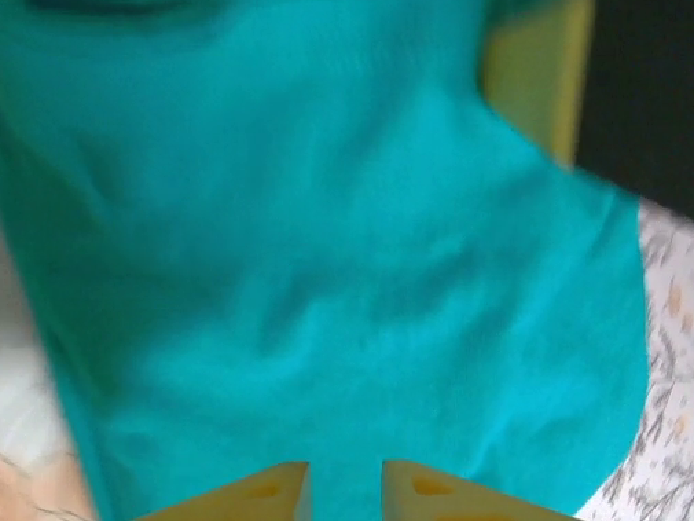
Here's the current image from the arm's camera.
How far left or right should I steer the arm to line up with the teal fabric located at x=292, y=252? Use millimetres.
Left: 14 millimetres
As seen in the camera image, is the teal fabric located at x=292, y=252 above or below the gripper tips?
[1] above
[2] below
1
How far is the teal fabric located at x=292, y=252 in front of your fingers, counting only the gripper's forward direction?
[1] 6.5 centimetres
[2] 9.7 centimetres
1
